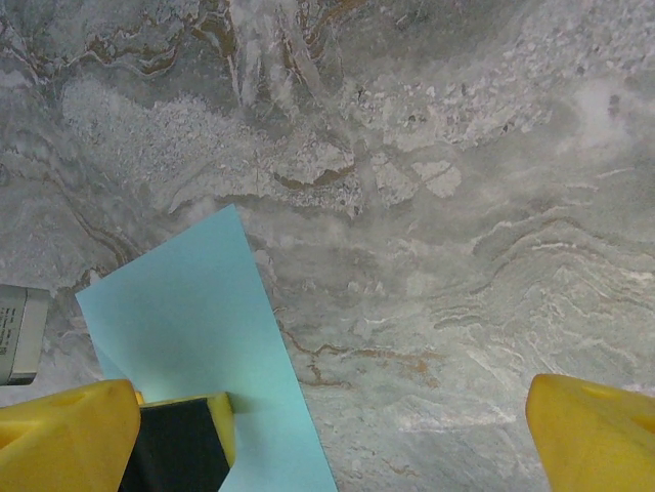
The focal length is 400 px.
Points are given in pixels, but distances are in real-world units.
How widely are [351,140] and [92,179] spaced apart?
0.647ft

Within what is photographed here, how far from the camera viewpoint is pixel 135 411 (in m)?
0.09

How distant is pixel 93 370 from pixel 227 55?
0.27 meters

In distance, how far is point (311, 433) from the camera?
190 mm

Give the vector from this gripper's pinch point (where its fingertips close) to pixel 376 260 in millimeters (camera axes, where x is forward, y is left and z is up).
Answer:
(60, -17, 30)

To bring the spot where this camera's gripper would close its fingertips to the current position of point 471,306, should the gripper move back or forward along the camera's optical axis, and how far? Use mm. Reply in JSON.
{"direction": "forward", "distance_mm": 43}

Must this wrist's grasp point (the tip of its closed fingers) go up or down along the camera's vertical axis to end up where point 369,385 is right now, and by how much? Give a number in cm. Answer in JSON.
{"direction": "down", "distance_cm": 2.2}

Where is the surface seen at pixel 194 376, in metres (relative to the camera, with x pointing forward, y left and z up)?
(0.236, 0.079, -0.077)

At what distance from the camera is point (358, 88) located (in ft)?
0.47

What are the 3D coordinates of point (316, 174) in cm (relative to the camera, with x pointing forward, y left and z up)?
(16.1, 0.5, 2.9)

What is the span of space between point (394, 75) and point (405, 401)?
122 mm

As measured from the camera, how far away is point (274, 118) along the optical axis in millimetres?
168

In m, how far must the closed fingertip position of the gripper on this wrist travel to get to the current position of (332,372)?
0.09

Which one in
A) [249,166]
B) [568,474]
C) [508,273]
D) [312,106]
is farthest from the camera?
[249,166]

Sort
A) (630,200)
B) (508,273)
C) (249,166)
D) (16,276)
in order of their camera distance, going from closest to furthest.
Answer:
(630,200), (508,273), (249,166), (16,276)

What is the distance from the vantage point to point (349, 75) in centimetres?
14.5

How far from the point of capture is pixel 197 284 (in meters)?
0.22

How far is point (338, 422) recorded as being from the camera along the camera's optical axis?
18.0 cm

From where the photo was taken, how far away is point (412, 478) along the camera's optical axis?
16.2 centimetres

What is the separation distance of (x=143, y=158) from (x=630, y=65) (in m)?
0.22

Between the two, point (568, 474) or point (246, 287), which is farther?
point (246, 287)

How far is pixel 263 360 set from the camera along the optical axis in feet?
0.66

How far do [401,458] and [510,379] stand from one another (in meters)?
0.06

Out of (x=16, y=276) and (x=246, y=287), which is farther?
(x=16, y=276)

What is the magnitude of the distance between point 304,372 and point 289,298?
35mm

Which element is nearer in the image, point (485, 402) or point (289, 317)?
point (485, 402)

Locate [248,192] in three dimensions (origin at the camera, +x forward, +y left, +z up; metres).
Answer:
(0.184, 0.037, 0.025)
